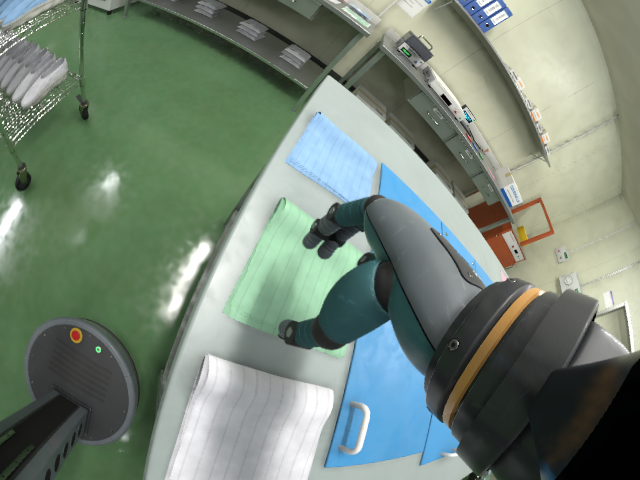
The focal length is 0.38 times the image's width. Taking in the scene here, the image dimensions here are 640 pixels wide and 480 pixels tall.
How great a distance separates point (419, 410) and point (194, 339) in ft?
1.180

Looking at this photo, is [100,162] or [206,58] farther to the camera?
[206,58]

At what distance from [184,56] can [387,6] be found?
1648mm

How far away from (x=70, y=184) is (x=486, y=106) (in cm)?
313.7

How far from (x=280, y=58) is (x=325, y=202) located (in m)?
1.877

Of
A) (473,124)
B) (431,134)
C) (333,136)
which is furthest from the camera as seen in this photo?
(431,134)

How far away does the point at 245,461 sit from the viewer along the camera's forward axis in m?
0.157

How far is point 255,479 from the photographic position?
15.1 centimetres

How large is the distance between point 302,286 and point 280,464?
0.205 m

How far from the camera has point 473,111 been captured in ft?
5.964

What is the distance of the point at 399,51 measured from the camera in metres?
1.311

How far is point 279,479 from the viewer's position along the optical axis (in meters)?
0.163

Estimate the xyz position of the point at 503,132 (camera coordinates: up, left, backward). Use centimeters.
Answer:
(112.6, -192.2, -185.1)

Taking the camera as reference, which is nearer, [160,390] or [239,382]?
[239,382]

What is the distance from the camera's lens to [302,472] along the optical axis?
18.0 cm

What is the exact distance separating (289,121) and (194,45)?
109.6 cm

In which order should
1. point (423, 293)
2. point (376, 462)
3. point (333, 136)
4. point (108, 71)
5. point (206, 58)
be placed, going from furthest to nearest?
1. point (206, 58)
2. point (108, 71)
3. point (333, 136)
4. point (376, 462)
5. point (423, 293)

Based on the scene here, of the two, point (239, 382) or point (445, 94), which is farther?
point (445, 94)

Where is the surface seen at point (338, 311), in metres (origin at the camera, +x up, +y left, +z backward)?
(-0.032, -0.008, -0.105)

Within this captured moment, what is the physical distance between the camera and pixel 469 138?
153.5 centimetres

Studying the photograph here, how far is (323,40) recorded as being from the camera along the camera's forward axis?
65.41 inches

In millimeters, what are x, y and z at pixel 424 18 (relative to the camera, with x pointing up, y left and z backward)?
(1814, -856, -1259)

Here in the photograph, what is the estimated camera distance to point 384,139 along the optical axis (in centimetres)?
52.5
